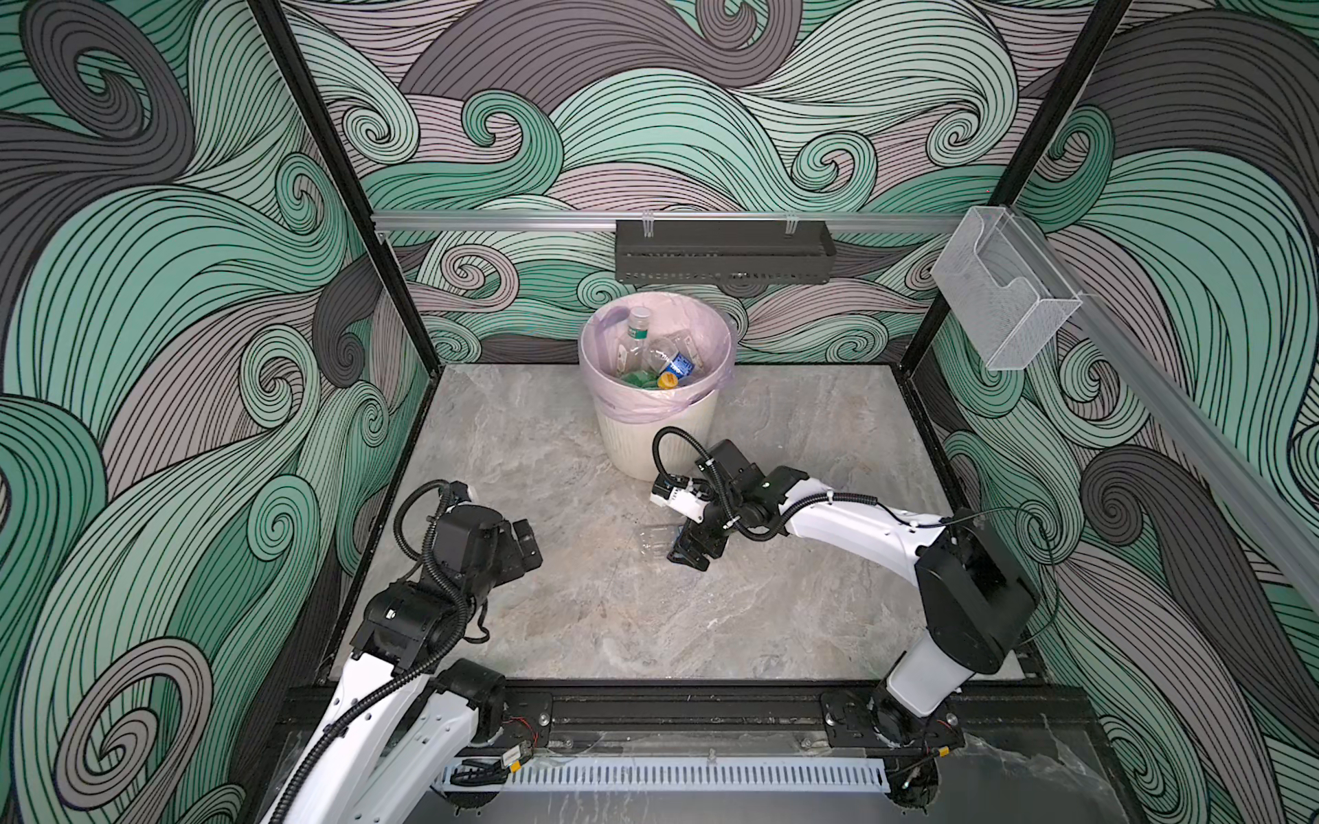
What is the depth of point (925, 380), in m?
1.21
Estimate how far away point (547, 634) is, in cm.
83.5
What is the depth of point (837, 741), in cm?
72.9
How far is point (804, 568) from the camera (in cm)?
90.8
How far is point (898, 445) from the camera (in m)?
1.09
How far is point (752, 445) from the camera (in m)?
1.07
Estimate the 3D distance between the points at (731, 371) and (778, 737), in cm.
56.4
